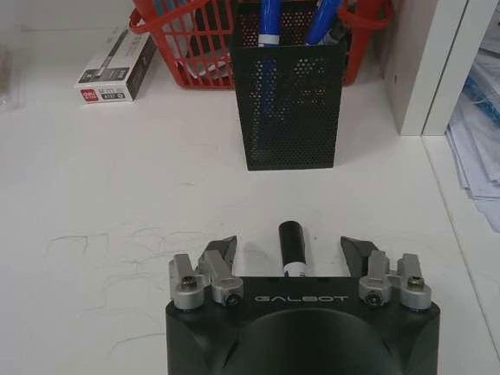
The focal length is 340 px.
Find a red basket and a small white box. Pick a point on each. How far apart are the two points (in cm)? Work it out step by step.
Red basket: pixel (183, 11), depth ~ 28.3 cm
Small white box: pixel (115, 65), depth ~ 37.6 cm
Gap across the image ~ 10.2 cm
Depth gap = 37.6 - 28.3 = 9.3 cm
Straight-line distance = sqrt(gap across the image**2 + depth gap**2) = sqrt(10.2**2 + 9.3**2) = 13.8 cm
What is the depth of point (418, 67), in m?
0.257
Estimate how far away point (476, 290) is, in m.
0.209
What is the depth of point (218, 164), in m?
0.295
